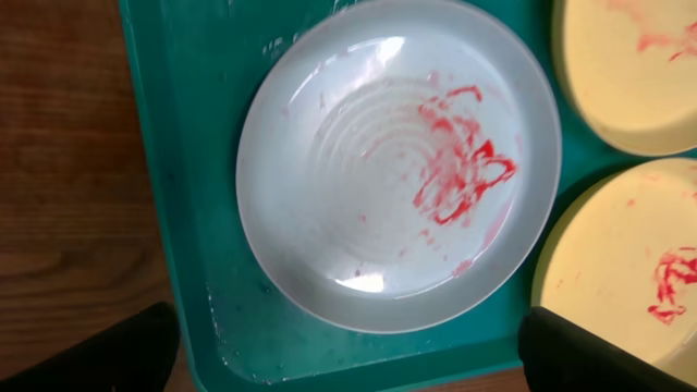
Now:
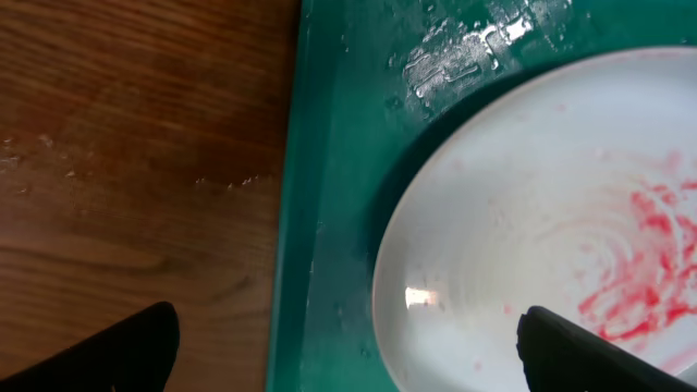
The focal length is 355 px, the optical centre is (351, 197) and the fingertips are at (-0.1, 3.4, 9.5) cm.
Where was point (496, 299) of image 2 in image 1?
[351, 215]
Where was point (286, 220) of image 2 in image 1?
[159, 185]
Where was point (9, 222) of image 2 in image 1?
out of view
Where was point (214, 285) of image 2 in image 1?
[117, 267]
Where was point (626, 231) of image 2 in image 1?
[424, 136]
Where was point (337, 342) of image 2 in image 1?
[237, 286]
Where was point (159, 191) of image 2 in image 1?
[41, 192]
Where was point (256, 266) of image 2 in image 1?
[150, 238]
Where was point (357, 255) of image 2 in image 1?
[230, 206]
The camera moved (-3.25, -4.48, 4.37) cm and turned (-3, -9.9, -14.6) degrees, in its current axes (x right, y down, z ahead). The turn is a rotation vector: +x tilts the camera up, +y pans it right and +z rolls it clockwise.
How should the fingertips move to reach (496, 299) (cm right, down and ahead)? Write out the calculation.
In image 1: (351, 215)
Lens distortion: small
With the camera's turn undone = (351, 215) rotated by (3, 9.9, 14.6) degrees = (410, 204)
Parallax in y = 204 - 299 = -95 px
Pixels from centre = 204 - 197 = 7 px
Depth = (focal length × move down - pixels from centre × move ahead) / parallax = (355 × (-4.48) - 7 × 4.37) / (-95) = (-1590.4 - 30.59) / (-95) = -1620.99 / (-95) = 17.1 cm
Right of the camera = (x - centre x) × depth / focal length = (496 - 351) × 17.1 / 355 = 7.0 cm
Down from the camera = (y - centre y) × depth / focal length = (299 - 197) × 17.1 / 355 = 4.9 cm
Offset = (right, down, depth) - fingertips = (7.0, 4.9, 17.1) - (-0.1, 3.4, 9.5) = (7.1, 1.5, 7.6) cm
Between the fingers? no
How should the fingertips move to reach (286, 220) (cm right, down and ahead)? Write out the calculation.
In image 1: (159, 185)
Lens distortion: small
With the camera's turn undone = (159, 185) rotated by (3, 9.9, 14.6) degrees = (241, 131)
Parallax in y = 131 - 220 = -89 px
Pixels from centre = 131 - 197 = -66 px
Depth = (focal length × move down - pixels from centre × move ahead) / parallax = (355 × (-4.48) - (-66) × 4.37) / (-89) = (-1590.4 - (-288.42)) / (-89) = -1301.98 / (-89) = 14.6 cm
Right of the camera = (x - centre x) × depth / focal length = (286 - 351) × 14.6 / 355 = -2.7 cm
Down from the camera = (y - centre y) × depth / focal length = (220 - 197) × 14.6 / 355 = 0.9 cm
Offset = (right, down, depth) - fingertips = (-2.7, 0.9, 14.6) - (-0.1, 3.4, 9.5) = (-2.6, -2.5, 5.1) cm
Between the fingers? no
